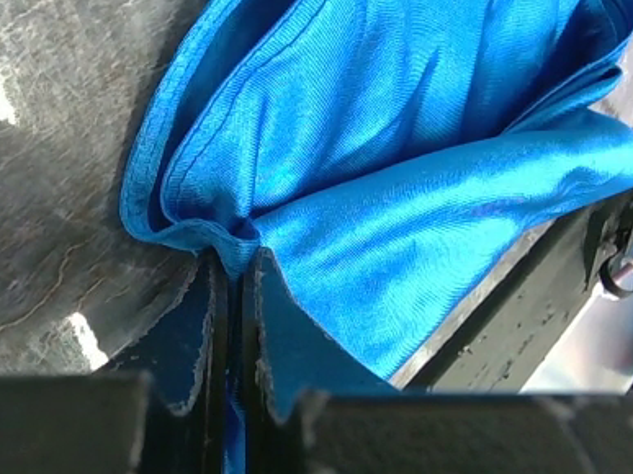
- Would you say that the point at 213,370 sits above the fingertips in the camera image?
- No
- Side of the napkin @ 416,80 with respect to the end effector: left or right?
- Right
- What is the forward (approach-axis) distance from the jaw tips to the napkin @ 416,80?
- 6.3 centimetres
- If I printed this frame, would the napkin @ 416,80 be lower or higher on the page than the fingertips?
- Higher
